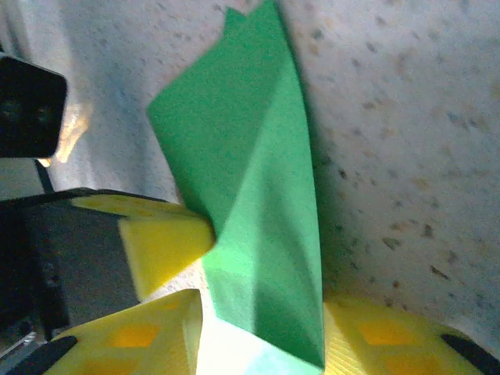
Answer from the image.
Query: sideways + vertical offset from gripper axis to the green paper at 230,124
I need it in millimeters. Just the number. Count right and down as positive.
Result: [-9, -45]
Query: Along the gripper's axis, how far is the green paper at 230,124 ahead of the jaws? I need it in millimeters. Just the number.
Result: 39
